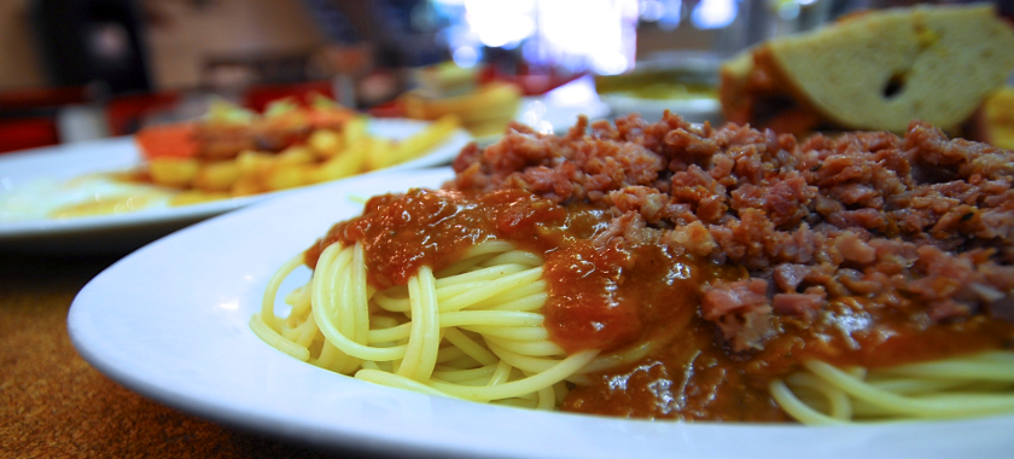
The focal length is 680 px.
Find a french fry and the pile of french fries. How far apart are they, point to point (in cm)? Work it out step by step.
French fry: pixel (424, 139), depth ≈ 35.8 cm
Pile of french fries: pixel (295, 161), depth ≈ 34.3 cm
Difference across the image ≈ 6.4 cm
Depth difference = 35.8 - 34.3 = 1.5 cm
Total distance = sqrt(difference across the image^2 + depth difference^2) = sqrt(6.4^2 + 1.5^2) = 6.6 cm
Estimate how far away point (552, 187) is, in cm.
18.6
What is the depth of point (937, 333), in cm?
15.5
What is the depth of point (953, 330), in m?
0.155
